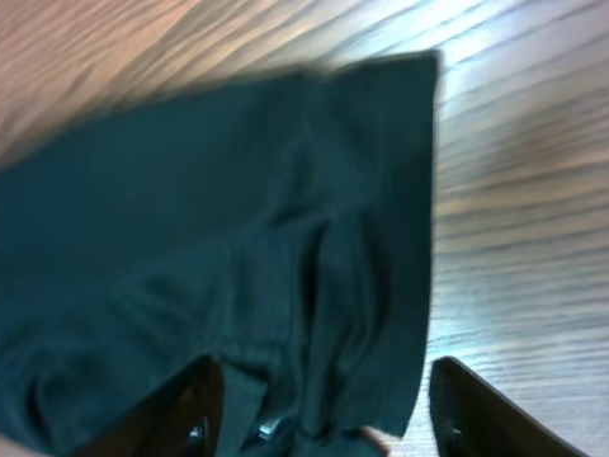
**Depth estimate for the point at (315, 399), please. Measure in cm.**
23.6 cm

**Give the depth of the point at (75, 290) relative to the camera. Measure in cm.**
28.6 cm

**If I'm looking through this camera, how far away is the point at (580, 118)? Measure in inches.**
6.1 in

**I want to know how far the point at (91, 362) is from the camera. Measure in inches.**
11.9 in

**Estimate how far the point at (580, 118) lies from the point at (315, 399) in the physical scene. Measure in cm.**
19.2 cm

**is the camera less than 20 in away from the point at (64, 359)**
yes

